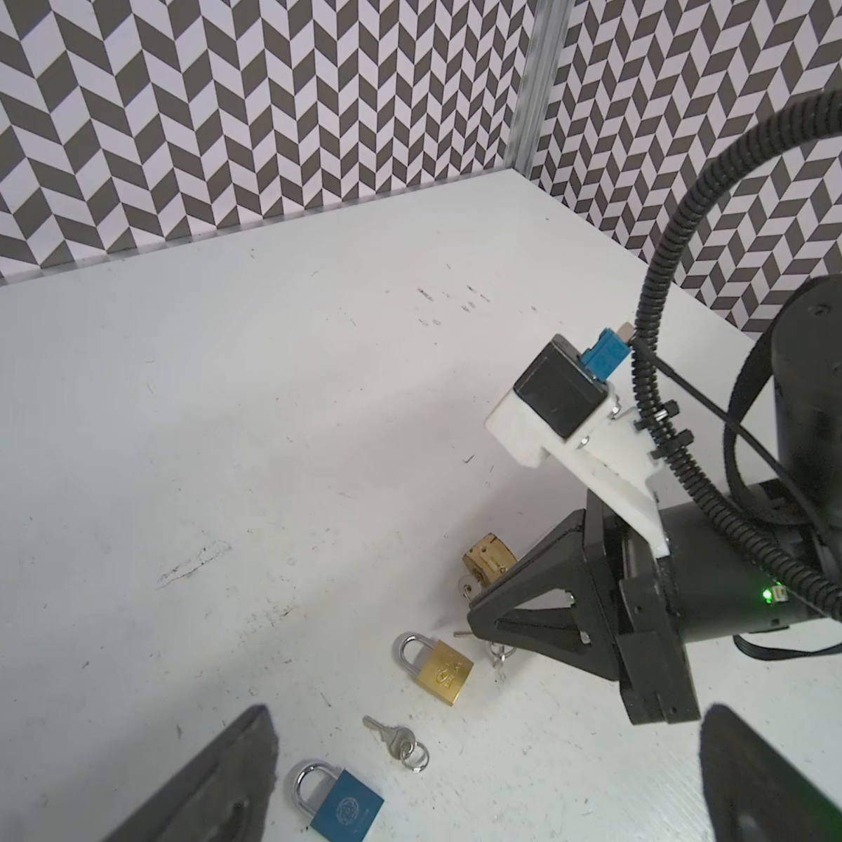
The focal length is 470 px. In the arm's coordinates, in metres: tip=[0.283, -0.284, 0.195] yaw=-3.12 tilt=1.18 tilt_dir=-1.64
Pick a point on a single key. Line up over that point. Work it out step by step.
Single key: pixel (393, 737)
Spot straight below the gripper: (403, 830)
Offset right in the image ≈ -0.008 m
Offset up in the image ≈ 0.036 m
Image right, in the arm's axes = (cos(yaw), sin(yaw)) = (cos(-3.12), sin(-3.12)) = (-1.000, -0.022)
Image up, in the arm's axes = (-sin(yaw), cos(yaw)) = (0.022, -1.000)
Move = offset right × image right + offset up × image up = -0.008 × (-1.000, -0.022) + 0.036 × (0.022, -1.000) = (0.009, -0.036) m
Goal = tip + move = (0.283, -0.284) + (0.009, -0.036) = (0.292, -0.320) m
Distance to move = √(0.009² + (-0.036)²) = 0.037 m
Lined up to begin with (within 0.02 m)? 0.037 ≥ 0.02, so no
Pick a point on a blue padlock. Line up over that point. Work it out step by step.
Blue padlock: pixel (343, 805)
Spot straight below the gripper: (403, 830)
Offset right in the image ≈ -0.030 m
Offset up in the image ≈ 0.008 m
Image right, in the arm's axes = (cos(yaw), sin(yaw)) = (cos(-3.12), sin(-3.12)) = (-1.000, -0.022)
Image up, in the arm's axes = (-sin(yaw), cos(yaw)) = (0.022, -1.000)
Move = offset right × image right + offset up × image up = -0.030 × (-1.000, -0.022) + 0.008 × (0.022, -1.000) = (0.030, -0.007) m
Goal = tip + move = (0.283, -0.284) + (0.030, -0.007) = (0.313, -0.291) m
Distance to move = √(0.030² + (-0.007)²) = 0.031 m
Lined up to begin with (within 0.02 m)? 0.031 ≥ 0.02, so no
